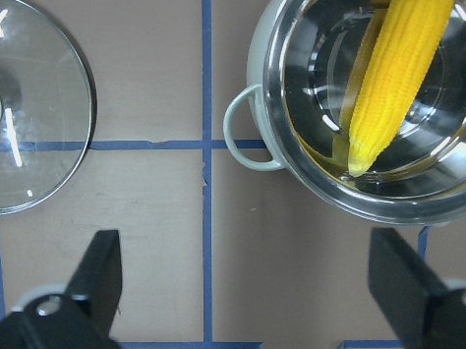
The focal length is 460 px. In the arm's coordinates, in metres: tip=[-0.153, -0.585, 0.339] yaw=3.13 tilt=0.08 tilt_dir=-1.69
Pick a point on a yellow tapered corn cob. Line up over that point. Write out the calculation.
Yellow tapered corn cob: at (421, 7)
Going straight down, the gripper lands at: (229, 147)
Error right in the image ≈ 0.158 m
Error up in the image ≈ 0.113 m
Image right, in the arm's axes = (cos(yaw), sin(yaw)) = (cos(3.13), sin(3.13)) = (-1.000, 0.012)
Image up, in the arm's axes = (-sin(yaw), cos(yaw)) = (-0.012, -1.000)
Move = error right × image right + error up × image up = 0.158 × (-1.000, 0.012) + 0.113 × (-0.012, -1.000) = (-0.159, -0.111) m
Target = tip + move = (-0.153, -0.585) + (-0.159, -0.111) = (-0.312, -0.696) m
Length of the move = √((-0.159)² + (-0.111)²) = 0.194 m
Already lined up (within 0.02 m)? 0.194 ≥ 0.02, so no
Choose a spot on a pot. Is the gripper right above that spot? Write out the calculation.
Pot: at (449, 162)
Going straight down, the gripper lands at: (229, 147)
Error right in the image ≈ 0.196 m
Error up in the image ≈ -0.020 m
Image right, in the arm's axes = (cos(yaw), sin(yaw)) = (cos(3.13), sin(3.13)) = (-1.000, 0.012)
Image up, in the arm's axes = (-sin(yaw), cos(yaw)) = (-0.012, -1.000)
Move = error right × image right + error up × image up = 0.196 × (-1.000, 0.012) + (-0.020) × (-0.012, -1.000) = (-0.196, 0.022) m
Target = tip + move = (-0.153, -0.585) + (-0.196, 0.022) = (-0.349, -0.563) m
Length of the move = √((-0.196)² + 0.022²) = 0.197 m
Lined up (within 0.02 m)? 0.197 ≥ 0.02, so no
